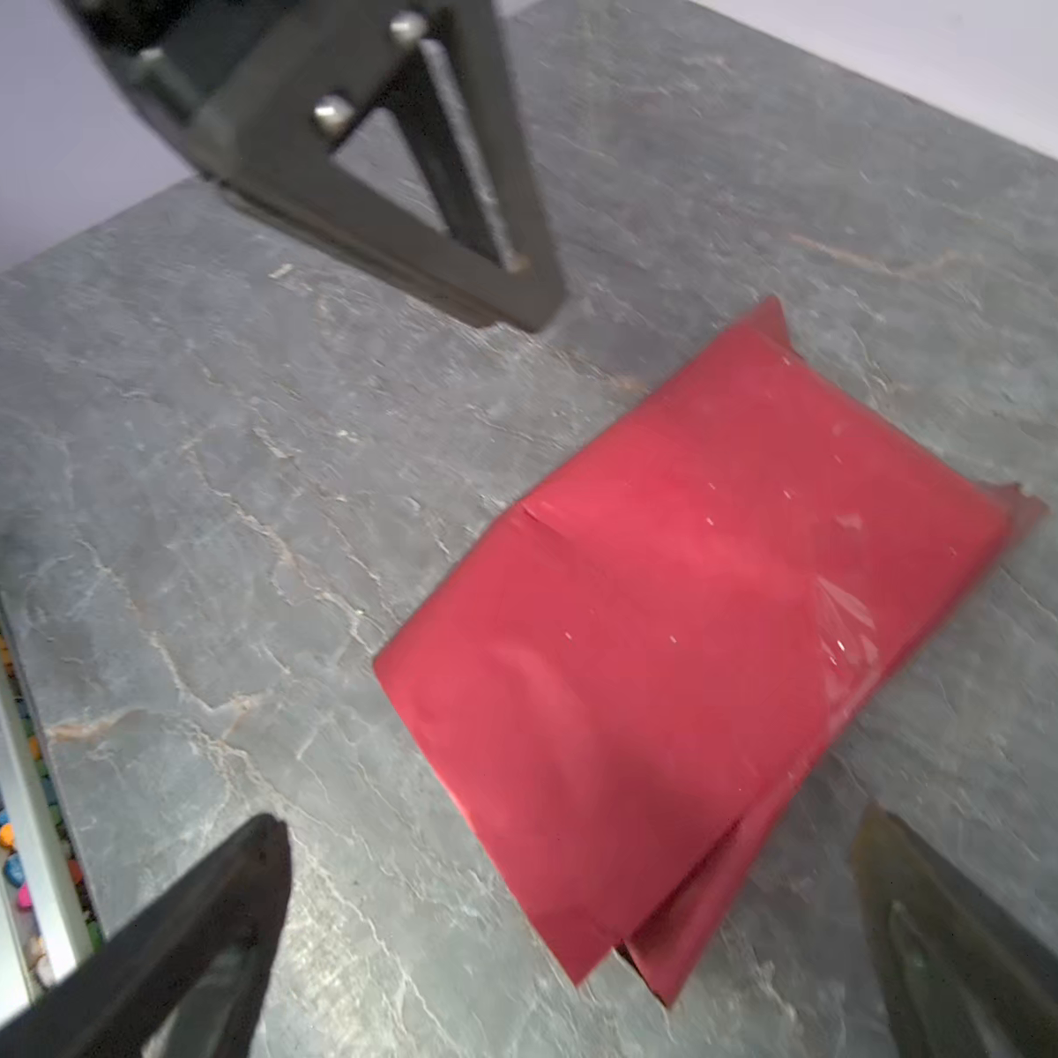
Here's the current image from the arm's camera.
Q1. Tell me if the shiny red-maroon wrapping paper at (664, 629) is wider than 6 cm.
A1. yes

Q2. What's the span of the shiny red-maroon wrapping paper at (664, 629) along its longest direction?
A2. 20.5 cm

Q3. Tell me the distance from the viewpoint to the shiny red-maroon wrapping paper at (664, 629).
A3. 20.2 cm

